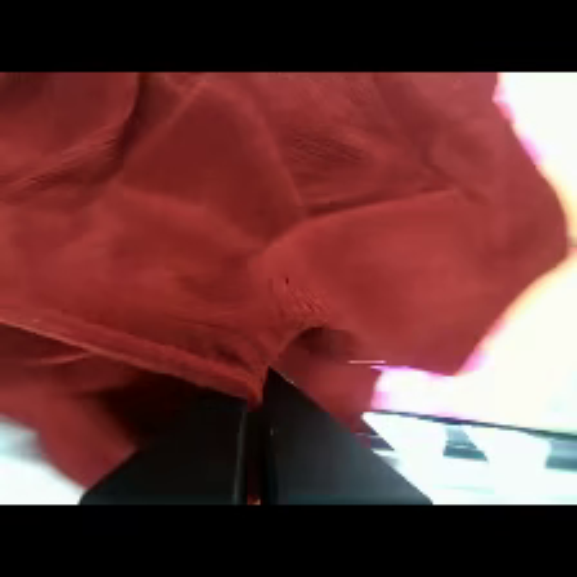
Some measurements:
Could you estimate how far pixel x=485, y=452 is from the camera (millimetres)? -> That's 362 mm.
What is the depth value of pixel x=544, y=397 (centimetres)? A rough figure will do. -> Its depth is about 35 cm.
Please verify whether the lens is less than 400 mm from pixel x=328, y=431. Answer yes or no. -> yes
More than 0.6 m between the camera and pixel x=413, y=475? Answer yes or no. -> no
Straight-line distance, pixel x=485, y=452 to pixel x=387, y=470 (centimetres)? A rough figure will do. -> Looks like 24 cm.
